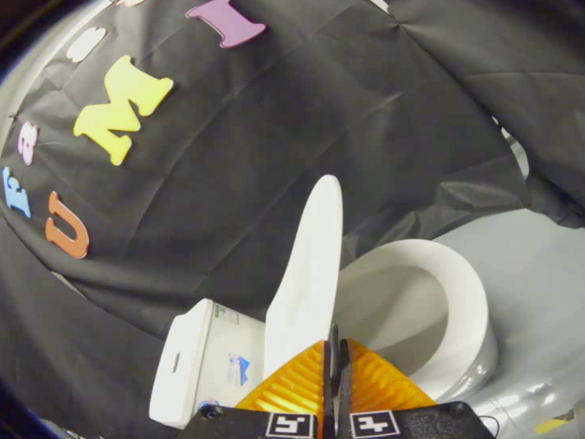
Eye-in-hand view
Tell me if the tank near column 194, row 363 is beyond 260mm from the camera. (yes/no)
yes
Tell me if point column 258, row 115 is beyond 590mm from the camera. (yes/no)
yes
Tell me if point column 190, row 69 is beyond 400mm from the camera. (yes/no)
yes
Tell me if point column 184, row 220 is beyond 600mm from the camera. (yes/no)
yes
Tell me if point column 239, row 345 is beyond 940mm from the camera. (yes/no)
no
Tell me if point column 270, row 252 is beyond 2000mm from the camera. (yes/no)
no
